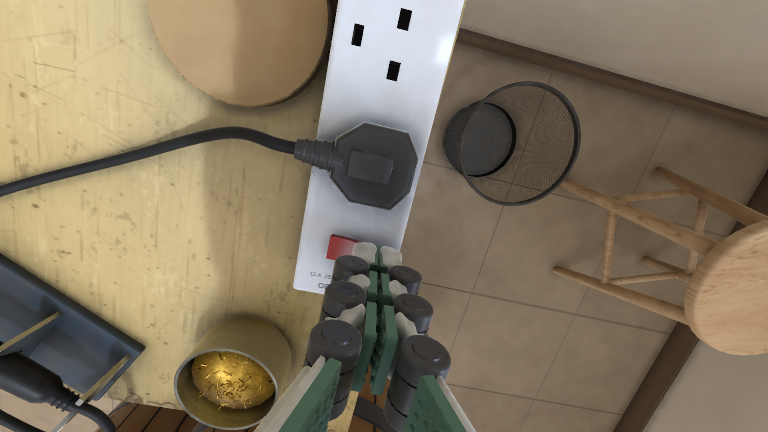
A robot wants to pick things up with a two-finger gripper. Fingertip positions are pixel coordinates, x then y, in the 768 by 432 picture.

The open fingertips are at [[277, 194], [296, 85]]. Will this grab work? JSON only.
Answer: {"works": true}

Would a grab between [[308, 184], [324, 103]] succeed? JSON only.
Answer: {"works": true}

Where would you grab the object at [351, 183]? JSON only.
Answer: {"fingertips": [[342, 226], [360, 80]]}

